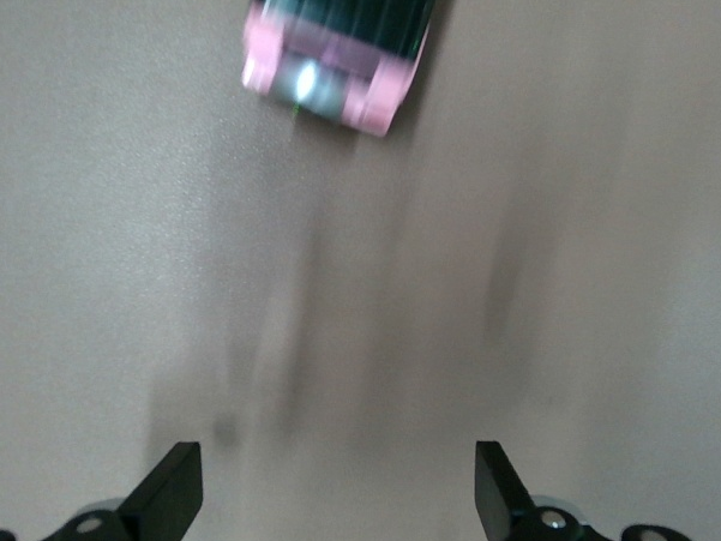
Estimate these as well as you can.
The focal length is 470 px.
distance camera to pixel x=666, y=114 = 18.3cm
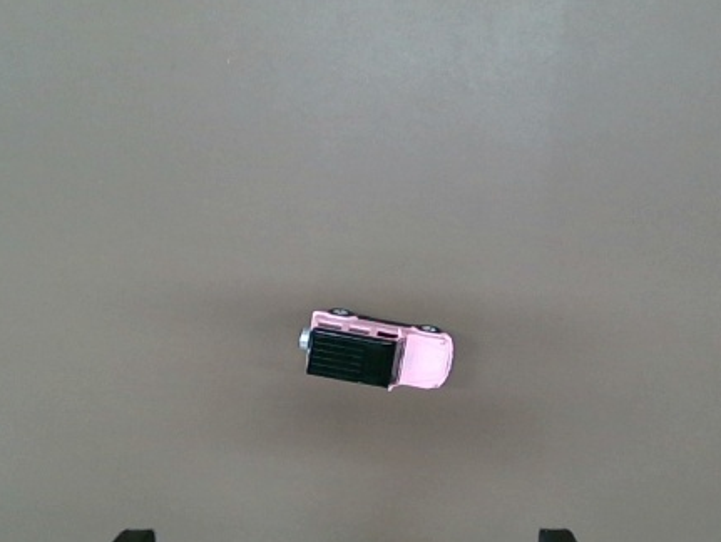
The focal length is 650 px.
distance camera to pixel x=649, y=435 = 57.5cm
